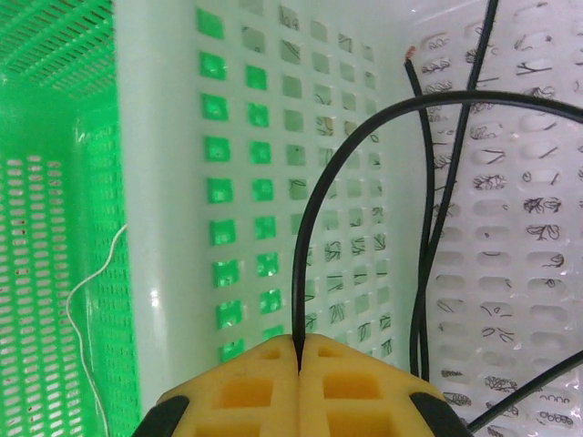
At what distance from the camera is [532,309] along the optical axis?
124 mm

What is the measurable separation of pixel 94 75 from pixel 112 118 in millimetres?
35

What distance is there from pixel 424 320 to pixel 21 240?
27.0cm

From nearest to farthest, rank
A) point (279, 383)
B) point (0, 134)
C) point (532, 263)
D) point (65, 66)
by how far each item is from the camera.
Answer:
1. point (279, 383)
2. point (532, 263)
3. point (65, 66)
4. point (0, 134)

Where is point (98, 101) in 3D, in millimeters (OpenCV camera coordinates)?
(-136, -81, 245)

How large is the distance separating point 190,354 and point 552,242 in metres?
0.12

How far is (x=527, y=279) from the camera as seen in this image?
12.4 centimetres

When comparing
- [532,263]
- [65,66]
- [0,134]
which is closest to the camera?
[532,263]

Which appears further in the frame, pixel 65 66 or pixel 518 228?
pixel 65 66

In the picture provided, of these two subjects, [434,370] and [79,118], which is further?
[79,118]

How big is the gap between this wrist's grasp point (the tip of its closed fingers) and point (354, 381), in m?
0.02

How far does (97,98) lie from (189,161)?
8.54 inches

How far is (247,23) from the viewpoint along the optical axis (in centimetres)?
8.2

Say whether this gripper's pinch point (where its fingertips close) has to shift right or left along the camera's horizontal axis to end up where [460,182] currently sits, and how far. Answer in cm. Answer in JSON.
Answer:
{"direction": "right", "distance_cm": 6.1}

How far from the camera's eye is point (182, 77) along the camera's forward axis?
0.241 feet

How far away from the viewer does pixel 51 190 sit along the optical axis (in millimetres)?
263

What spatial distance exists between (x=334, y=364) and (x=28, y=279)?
0.27 meters

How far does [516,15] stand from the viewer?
11.9cm

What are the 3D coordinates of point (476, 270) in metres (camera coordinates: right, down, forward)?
(0.068, 0.020, 0.132)

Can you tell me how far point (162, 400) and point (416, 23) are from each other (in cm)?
13.9

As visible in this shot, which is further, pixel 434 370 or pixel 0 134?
pixel 0 134

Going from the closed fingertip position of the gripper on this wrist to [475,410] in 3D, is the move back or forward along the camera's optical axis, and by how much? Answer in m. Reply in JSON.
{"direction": "forward", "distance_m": 0.042}

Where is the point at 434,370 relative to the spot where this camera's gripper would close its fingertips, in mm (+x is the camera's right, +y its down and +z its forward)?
(55, 25, 48)

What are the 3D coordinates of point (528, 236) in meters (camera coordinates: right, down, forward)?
(0.082, 0.006, 0.123)

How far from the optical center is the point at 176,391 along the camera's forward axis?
6.5 centimetres

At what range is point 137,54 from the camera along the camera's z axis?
0.07 metres

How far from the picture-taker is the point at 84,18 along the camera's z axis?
0.17 meters
